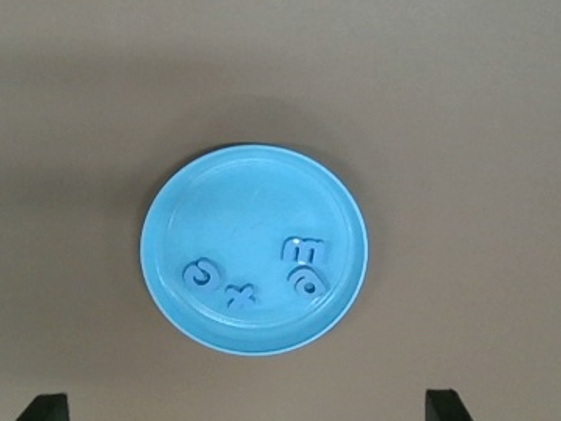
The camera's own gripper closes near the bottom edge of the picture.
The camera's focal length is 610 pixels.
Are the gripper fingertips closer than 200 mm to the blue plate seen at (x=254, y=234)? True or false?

False.

